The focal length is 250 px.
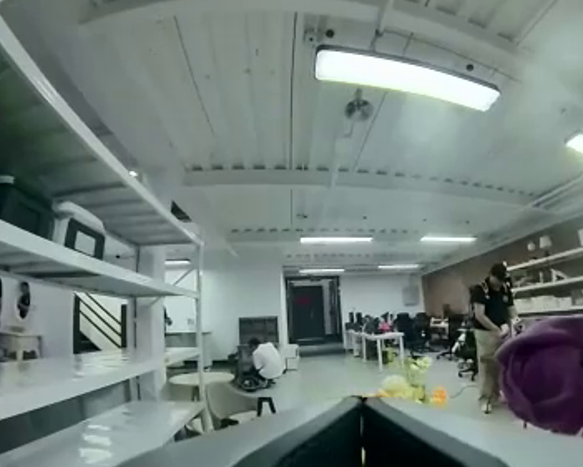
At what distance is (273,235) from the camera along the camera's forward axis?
4784 mm

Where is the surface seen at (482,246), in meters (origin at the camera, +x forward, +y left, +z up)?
(4.256, -3.925, -0.157)

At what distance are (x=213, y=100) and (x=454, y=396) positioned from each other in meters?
4.201

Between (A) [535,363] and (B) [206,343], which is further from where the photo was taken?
(B) [206,343]

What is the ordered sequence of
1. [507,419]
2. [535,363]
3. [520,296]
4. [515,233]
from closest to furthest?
[535,363], [507,419], [520,296], [515,233]

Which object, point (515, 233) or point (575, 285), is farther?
point (515, 233)

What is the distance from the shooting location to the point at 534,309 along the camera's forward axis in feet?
9.116

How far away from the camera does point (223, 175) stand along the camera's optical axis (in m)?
2.904

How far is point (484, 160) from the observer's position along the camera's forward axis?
2395 mm

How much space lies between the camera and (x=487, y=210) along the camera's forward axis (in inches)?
138.13

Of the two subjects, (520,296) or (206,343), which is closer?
(520,296)

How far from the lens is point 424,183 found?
2922 millimetres

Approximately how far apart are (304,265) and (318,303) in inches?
38.63

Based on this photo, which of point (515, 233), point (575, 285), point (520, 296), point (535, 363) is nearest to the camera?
point (535, 363)

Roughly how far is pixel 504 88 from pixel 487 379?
109.78 inches

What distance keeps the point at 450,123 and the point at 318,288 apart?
4.456 m

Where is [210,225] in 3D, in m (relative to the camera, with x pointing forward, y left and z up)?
(3.934, 1.250, 0.141)

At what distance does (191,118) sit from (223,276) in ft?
12.548

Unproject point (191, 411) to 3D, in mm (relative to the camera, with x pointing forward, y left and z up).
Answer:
(1499, 764, -1201)

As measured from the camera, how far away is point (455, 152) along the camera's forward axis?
236.7 cm

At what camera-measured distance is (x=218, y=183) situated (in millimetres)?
2876

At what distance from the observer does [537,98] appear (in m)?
1.425

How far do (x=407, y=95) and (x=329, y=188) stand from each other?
132.7cm
